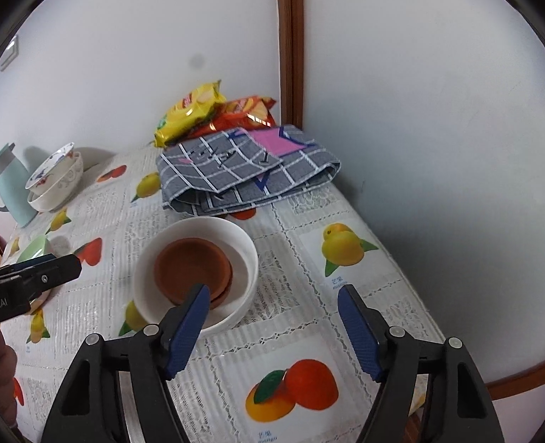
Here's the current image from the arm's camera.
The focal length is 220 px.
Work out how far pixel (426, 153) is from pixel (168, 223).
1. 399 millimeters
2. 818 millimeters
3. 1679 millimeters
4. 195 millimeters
1

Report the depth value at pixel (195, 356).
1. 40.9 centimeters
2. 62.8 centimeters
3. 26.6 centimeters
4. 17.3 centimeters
4

